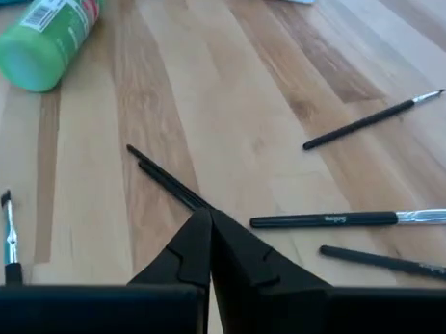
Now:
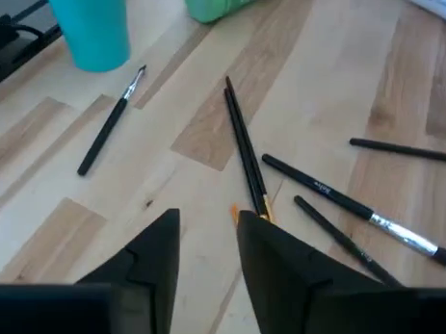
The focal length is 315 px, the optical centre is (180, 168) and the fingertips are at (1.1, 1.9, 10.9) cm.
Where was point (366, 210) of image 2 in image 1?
[388, 214]
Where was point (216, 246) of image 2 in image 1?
out of view
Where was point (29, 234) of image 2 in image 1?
out of view
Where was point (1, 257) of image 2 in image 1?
out of view
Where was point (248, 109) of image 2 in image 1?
[183, 172]
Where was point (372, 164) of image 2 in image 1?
[339, 158]
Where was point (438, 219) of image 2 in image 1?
[429, 181]
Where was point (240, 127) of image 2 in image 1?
[193, 200]
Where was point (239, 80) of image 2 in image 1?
[143, 142]
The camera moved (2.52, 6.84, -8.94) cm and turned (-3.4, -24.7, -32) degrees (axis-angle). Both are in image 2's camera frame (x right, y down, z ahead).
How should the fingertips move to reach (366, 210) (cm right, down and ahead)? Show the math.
In image 1: (388, 214)
Lens distortion: small
With the camera's turn undone = (388, 214) rotated by (3.4, 24.7, 32) degrees = (568, 413)
Disparity in y = 413 - 210 = 203 px
Pixels from centre = 413 - 168 = 245 px
Depth = (focal length * move down - pixels from centre * move ahead) / disparity = (315 * 6.84 - 245 * (-8.94)) / 203 = (2154.6 - (-2190.3)) / 203 = 4344.9 / 203 = 21.4 cm
Right of the camera ~ 12.8 cm
Down from the camera ~ 2.9 cm
Offset = (right, down, depth) - fingertips = (12.8, 2.9, 21.4) - (1.1, 1.9, 10.9) = (11.7, 1.0, 10.5) cm
Would closing now pinch that exact spot? no
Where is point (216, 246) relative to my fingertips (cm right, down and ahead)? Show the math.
In image 1: out of view, so can't triangulate
Depth ~ 20.4 cm
Right of the camera = (x - centre x) * depth / focal length = (216 - 180) * 20.4 / 315 = 2.3 cm
Down from the camera = (y - centre y) * depth / focal length = (246 - 168) * 20.4 / 315 = 5.1 cm
Offset = (right, down, depth) - fingertips = (2.3, 5.1, 20.4) - (1.1, 1.9, 10.9) = (1.2, 3.2, 9.5) cm
Would closing now pinch that exact spot? no
